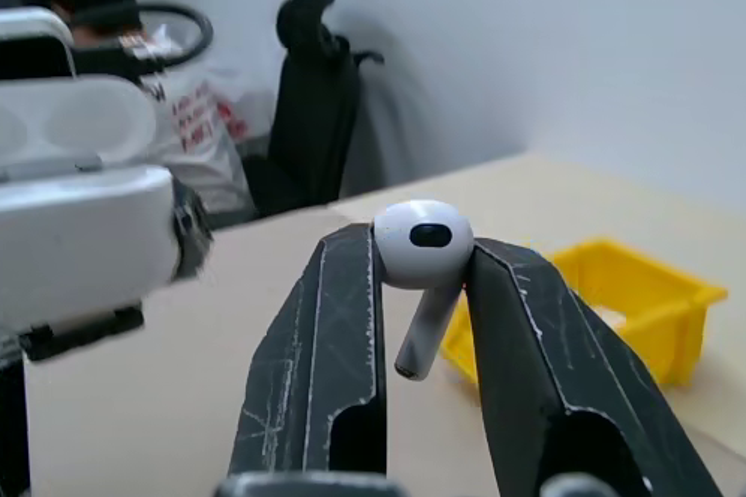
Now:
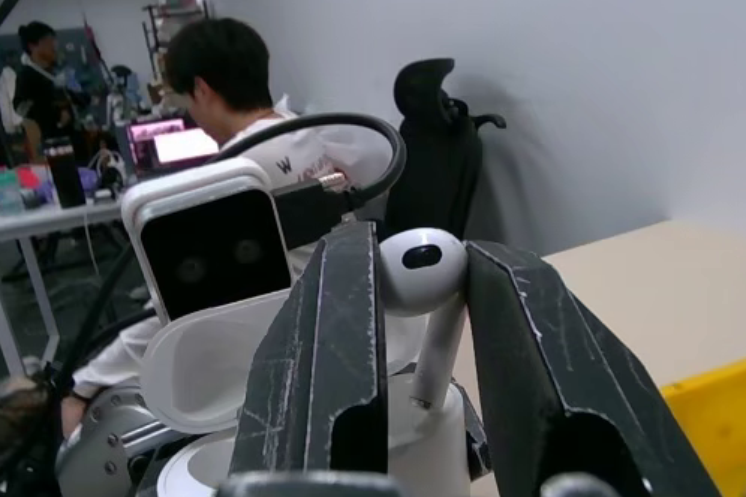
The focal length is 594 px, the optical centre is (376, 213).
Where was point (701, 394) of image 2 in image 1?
hidden
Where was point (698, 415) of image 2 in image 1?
hidden
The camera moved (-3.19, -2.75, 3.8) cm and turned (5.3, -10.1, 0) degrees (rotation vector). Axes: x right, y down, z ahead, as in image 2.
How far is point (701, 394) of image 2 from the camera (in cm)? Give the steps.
Same point in image 1: hidden, so can't triangulate
Estimated depth ≈ 38.0 cm
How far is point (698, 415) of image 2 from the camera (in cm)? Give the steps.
Same point in image 1: hidden, so can't triangulate
Estimated depth ≈ 38.1 cm
